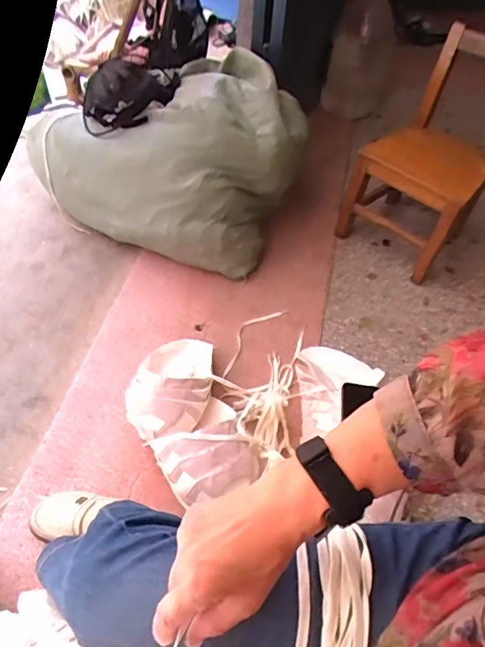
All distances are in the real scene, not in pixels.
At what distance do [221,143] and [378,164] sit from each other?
0.402m

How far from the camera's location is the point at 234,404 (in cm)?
99.1

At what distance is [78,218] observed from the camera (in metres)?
1.264

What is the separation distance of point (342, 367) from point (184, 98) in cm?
69.8

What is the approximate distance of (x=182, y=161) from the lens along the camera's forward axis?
107.6 centimetres

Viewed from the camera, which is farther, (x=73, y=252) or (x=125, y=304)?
(x=73, y=252)

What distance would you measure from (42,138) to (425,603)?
1221 millimetres

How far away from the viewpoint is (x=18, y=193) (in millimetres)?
1468

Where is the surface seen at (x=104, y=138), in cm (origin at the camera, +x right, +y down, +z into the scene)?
(-32.4, -43.4, 110.7)

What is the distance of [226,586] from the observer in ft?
0.999

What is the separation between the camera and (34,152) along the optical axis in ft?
3.976

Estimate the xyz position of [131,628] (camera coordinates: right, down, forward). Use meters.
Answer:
(-0.088, 0.242, 0.373)

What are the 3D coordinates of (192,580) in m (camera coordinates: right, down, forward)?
(-0.032, 0.167, 0.306)

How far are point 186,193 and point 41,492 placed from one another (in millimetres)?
682

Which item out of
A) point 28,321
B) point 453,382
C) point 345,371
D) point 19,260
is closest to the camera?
point 453,382

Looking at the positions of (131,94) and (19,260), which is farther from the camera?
(19,260)

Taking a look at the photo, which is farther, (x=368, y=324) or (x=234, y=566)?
(x=368, y=324)

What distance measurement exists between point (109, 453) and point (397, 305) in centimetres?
79.6

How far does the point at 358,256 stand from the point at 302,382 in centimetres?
53.3

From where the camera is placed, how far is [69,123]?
114.1 cm

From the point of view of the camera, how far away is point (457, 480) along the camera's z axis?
0.322m

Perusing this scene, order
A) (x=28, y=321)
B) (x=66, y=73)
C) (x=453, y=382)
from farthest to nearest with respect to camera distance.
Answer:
(x=66, y=73), (x=28, y=321), (x=453, y=382)

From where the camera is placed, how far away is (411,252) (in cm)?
128.0
